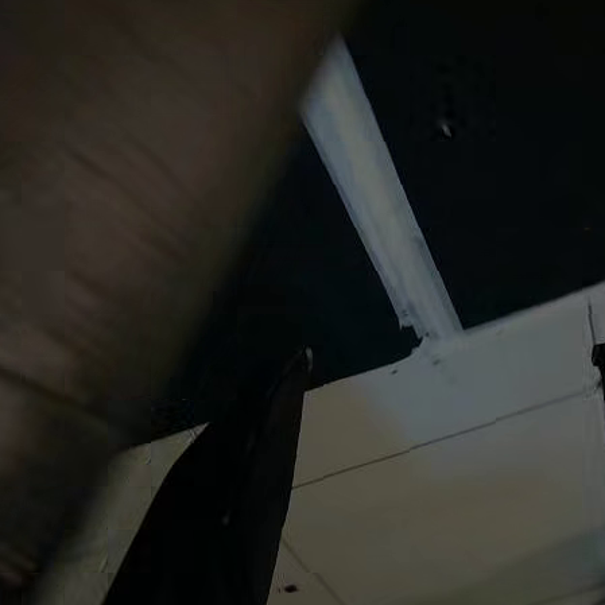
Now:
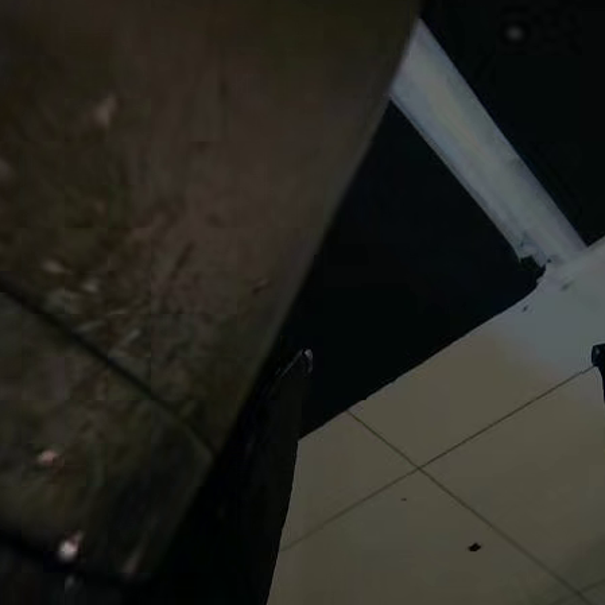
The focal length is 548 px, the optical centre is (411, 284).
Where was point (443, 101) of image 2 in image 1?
[364, 166]
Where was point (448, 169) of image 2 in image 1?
[352, 227]
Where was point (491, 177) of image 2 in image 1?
[391, 245]
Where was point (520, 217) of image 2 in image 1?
[409, 289]
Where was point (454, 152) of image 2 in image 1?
[363, 214]
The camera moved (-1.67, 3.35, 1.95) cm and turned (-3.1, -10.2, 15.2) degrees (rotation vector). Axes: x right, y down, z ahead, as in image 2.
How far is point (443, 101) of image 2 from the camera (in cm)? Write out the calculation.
In image 1: (364, 166)
Lens distortion: small
Without the rotation = (364, 166) rotated by (3.1, 10.2, -15.2) degrees = (427, 139)
Parallax in y = 139 - 101 = 38 px
Pixels from centre = 139 - 284 = -145 px
Depth = (focal length * move down - pixels from centre * move ahead) / parallax = (548 * 3.35 - (-145) * 1.95) / 38 = (1835.8 - (-282.75)) / 38 = 2118.55 / 38 = 55.8 cm
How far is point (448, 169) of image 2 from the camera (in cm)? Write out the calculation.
In image 1: (352, 227)
Lens distortion: small
Without the rotation = (352, 227) rotated by (3.1, 10.2, -15.2) degrees = (432, 202)
Parallax in y = 202 - 169 = 33 px
Pixels from centre = 202 - 284 = -82 px
Depth = (focal length * move down - pixels from centre * move ahead) / parallax = (548 * 3.35 - (-82) * 1.95) / 33 = (1835.8 - (-159.9)) / 33 = 1995.7 / 33 = 60.5 cm
